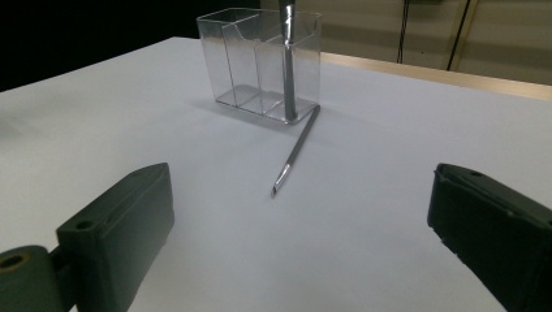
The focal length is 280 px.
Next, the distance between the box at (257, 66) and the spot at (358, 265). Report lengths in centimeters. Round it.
21 cm
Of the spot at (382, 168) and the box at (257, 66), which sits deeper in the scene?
the box at (257, 66)
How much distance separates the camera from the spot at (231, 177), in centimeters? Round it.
24 cm
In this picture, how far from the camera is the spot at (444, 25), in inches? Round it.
48 in
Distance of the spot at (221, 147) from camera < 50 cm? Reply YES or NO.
YES
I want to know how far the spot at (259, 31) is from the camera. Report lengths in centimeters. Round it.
33 cm
